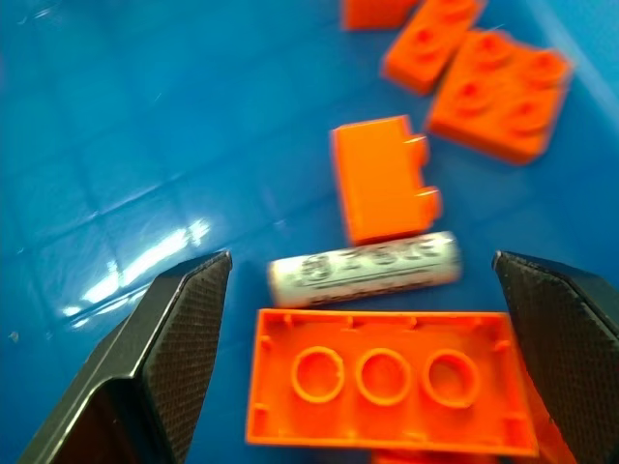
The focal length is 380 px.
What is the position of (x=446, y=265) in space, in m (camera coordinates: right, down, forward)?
(0.038, 0.009, 0.103)

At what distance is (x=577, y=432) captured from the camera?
6.9 centimetres

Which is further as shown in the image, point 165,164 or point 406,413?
point 165,164

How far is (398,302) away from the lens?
4.29 inches

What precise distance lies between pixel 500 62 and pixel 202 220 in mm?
103

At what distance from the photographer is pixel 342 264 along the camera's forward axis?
0.341ft

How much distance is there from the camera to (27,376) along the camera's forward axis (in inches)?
4.43

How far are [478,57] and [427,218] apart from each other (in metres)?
0.05

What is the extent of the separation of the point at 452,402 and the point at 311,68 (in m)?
0.11

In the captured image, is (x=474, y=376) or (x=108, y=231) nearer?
(x=474, y=376)

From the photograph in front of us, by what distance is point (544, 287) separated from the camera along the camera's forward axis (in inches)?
3.09

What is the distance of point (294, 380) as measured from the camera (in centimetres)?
8.9

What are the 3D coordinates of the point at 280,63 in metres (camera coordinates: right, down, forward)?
(-0.008, -0.059, 0.133)

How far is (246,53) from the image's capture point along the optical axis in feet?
0.44

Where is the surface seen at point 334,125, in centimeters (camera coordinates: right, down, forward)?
(1.0, -3.5, 12.5)

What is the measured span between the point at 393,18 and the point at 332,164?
55mm

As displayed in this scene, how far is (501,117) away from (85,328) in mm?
140

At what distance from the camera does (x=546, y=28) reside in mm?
124

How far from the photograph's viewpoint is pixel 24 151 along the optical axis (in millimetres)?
132

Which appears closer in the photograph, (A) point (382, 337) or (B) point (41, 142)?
(A) point (382, 337)

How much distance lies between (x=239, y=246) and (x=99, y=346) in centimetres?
6.0
